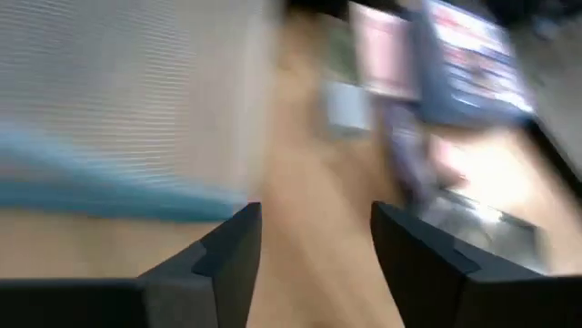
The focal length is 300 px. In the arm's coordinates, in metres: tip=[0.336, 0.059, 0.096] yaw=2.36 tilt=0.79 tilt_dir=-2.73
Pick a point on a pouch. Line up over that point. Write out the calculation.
Pouch: pixel (119, 101)
Where the gripper would land: (251, 244)
Offset right in the picture ≈ -0.099 m
Offset up in the picture ≈ 0.092 m
Picture right, in the arm's axes = (cos(yaw), sin(yaw)) = (cos(2.36), sin(2.36)) = (-0.710, 0.704)
Picture up, in the arm's axes = (-sin(yaw), cos(yaw)) = (-0.704, -0.710)
Move = offset right × picture right + offset up × picture up = -0.099 × (-0.710, 0.704) + 0.092 × (-0.704, -0.710) = (0.006, -0.135) m
Target = tip + move = (0.336, 0.059) + (0.006, -0.135) = (0.342, -0.076) m
Distance to move = √(0.006² + (-0.135)²) = 0.135 m
Lined up to begin with (within 0.02 m)? 0.135 ≥ 0.02, so no
